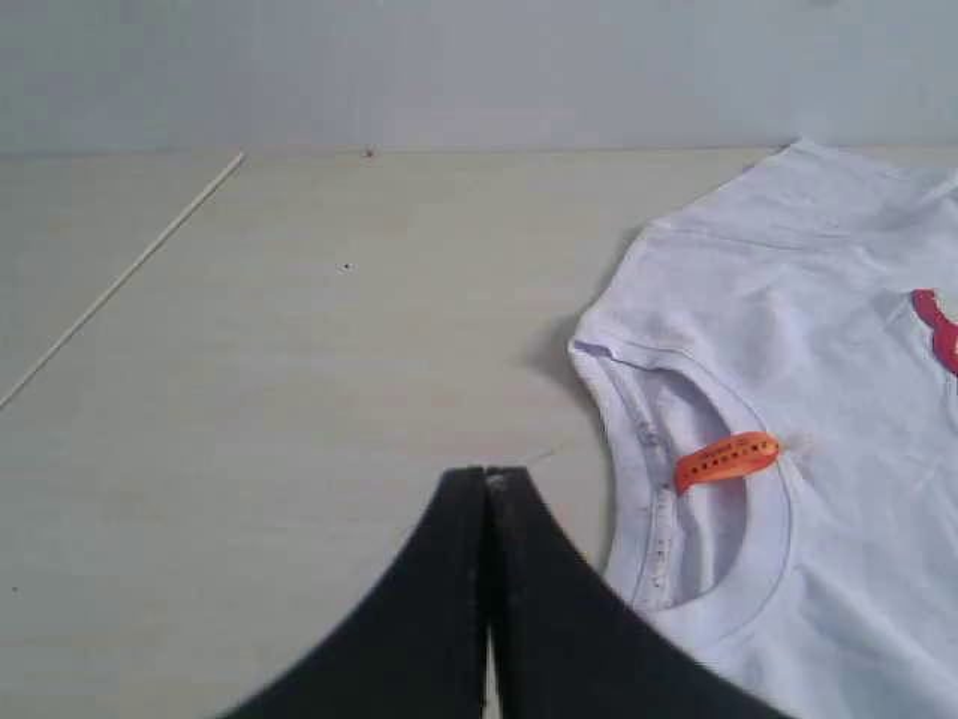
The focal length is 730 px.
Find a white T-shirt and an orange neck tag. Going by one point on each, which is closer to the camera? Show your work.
White T-shirt: pixel (756, 310), depth ≈ 44.5 cm
Orange neck tag: pixel (746, 453), depth ≈ 33.7 cm
Depths: 33.7 < 44.5
Closer to the camera: orange neck tag
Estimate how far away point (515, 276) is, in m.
0.51
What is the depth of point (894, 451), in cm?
34.8
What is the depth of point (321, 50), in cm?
65.2
